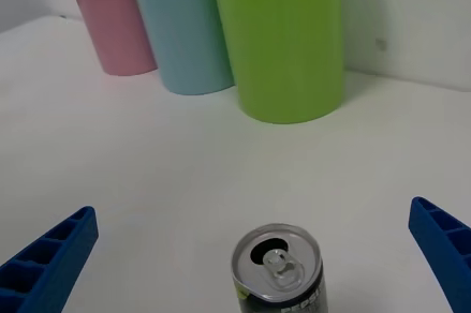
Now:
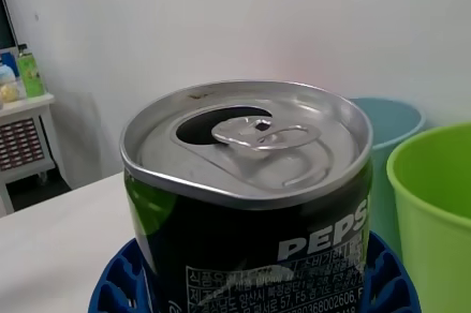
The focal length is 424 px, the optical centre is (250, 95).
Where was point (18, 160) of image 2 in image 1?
out of view
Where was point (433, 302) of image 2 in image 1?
[227, 7]
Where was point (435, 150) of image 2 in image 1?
out of view
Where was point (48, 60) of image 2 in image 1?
out of view
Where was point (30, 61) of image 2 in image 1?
out of view
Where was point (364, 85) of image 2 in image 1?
out of view
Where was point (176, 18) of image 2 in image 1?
out of view
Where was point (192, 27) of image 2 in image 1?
out of view
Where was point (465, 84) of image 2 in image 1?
out of view
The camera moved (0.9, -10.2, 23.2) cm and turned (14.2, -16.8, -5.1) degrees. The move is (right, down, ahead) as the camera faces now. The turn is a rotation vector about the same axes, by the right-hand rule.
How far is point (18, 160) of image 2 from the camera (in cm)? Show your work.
In image 1: out of view, so can't triangulate
Depth ≈ 292.3 cm
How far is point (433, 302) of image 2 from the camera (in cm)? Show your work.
In image 1: (227, 7)
Lens distortion: small
With the camera's turn undone = (227, 7) rotated by (-14.2, 16.8, 5.1) degrees = (356, 117)
Parallax in y = 117 - 302 = -185 px
Pixels from centre = 117 - 95 = 22 px
Depth = (focal length × move down - pixels from centre × move ahead) / parallax = (424 × (-10.2) - 22 × 23.2) / (-185) = (-4324.8 - 510.4) / (-185) = -4835.2 / (-185) = 26.1 cm
